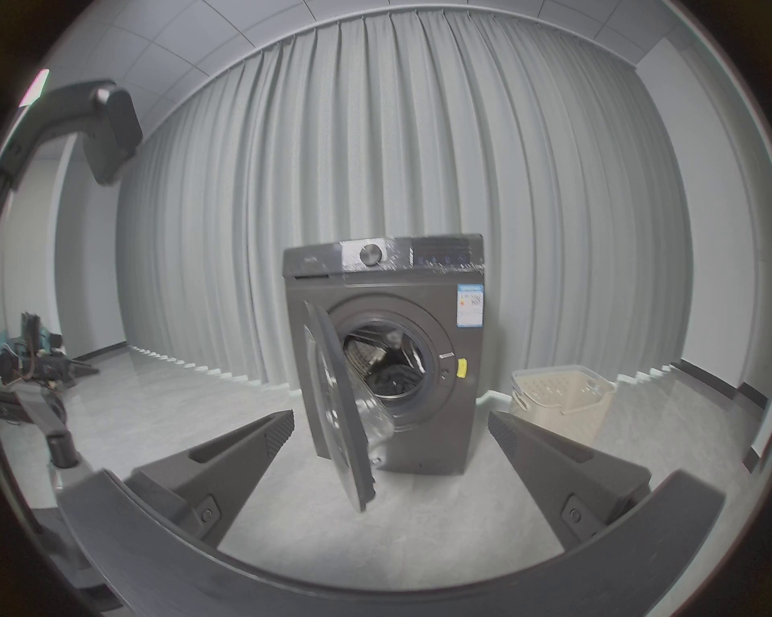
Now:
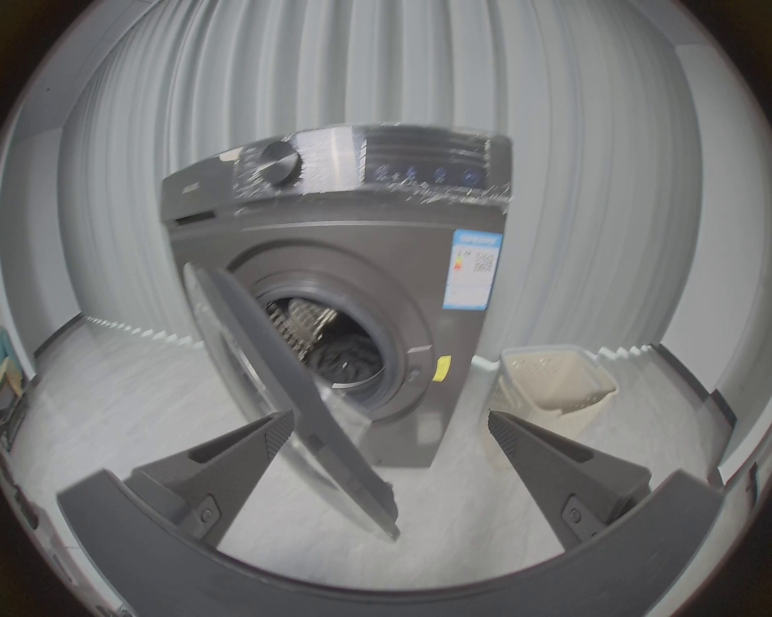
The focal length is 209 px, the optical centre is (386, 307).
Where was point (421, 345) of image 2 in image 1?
[447, 353]
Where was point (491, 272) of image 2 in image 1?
[481, 305]
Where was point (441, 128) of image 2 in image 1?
[446, 237]
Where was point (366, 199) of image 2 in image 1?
[414, 272]
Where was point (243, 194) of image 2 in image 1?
[349, 267]
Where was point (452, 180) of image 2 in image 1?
[453, 261]
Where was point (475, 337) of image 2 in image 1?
[479, 345]
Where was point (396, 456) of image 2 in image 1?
[433, 459]
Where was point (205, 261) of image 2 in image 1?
[314, 303]
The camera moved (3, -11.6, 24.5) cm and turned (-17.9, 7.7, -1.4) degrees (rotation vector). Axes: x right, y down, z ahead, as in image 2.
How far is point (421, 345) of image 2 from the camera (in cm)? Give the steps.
Match in image 1: (447, 353)
Lens distortion: small
Without the rotation = (447, 353) rotated by (17.9, -7.7, 1.4) degrees = (416, 288)
Disparity in y = 288 - 345 = -57 px
Pixels from centre = 288 - 307 = -19 px
Depth = (focal length · move down - pixels from centre · move ahead) / disparity = (209 · (-11.6) - (-19) · 24.5) / (-57) = (-2424.4 - (-465.5)) / (-57) = -1958.9 / (-57) = 34.4 cm
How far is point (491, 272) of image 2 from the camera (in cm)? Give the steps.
Match in image 1: (481, 305)
Lens distortion: small
Without the rotation = (481, 305) rotated by (17.9, -7.7, 1.4) degrees = (453, 241)
Disparity in x = 453 - 491 = -38 px
Pixels from centre = 453 - 386 = 67 px
Depth = (focal length · move right - pixels from centre · move ahead) / disparity = (209 · 3 - 67 · 24.5) / (-38) = (627 - 1641.5) / (-38) = -1014.5 / (-38) = 26.7 cm
